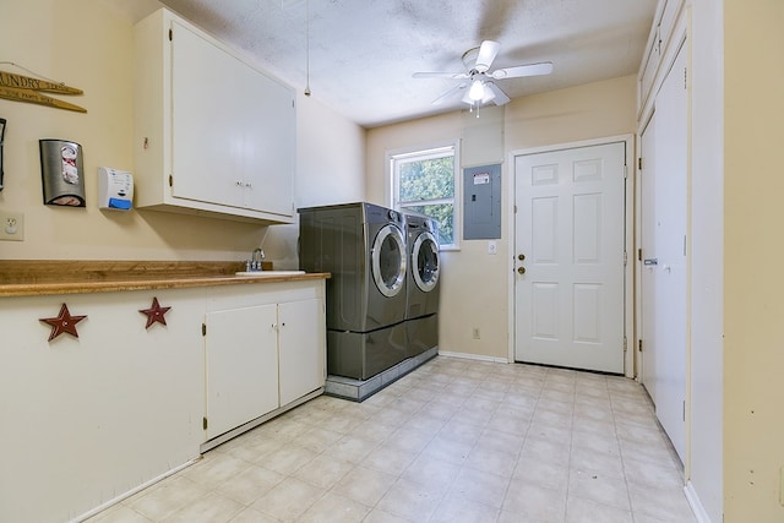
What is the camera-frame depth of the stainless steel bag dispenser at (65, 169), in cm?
172.0
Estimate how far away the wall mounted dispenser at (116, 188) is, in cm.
187.0
